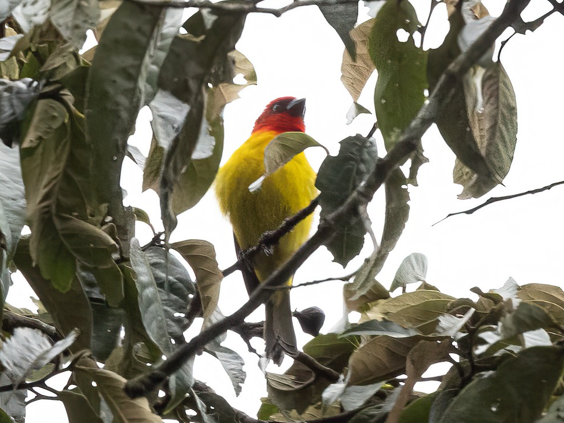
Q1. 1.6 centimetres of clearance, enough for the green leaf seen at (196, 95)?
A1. No

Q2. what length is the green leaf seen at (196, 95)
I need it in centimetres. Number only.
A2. 12.9

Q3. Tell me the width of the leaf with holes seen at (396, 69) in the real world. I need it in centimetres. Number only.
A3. 2.9

